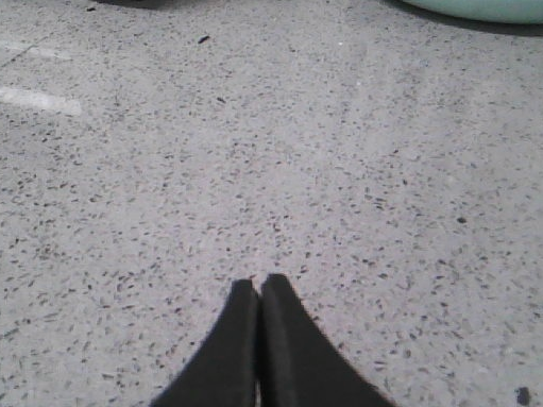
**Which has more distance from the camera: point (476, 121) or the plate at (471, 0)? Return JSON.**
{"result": "plate at (471, 0)"}

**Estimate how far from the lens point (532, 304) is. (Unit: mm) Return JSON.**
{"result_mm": 171}

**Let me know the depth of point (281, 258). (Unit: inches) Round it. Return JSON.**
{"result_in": 7}

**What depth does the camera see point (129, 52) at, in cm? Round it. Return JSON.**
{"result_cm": 30}

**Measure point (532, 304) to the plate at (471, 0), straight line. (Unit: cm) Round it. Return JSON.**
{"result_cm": 22}

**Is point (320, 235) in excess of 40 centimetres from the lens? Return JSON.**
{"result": false}

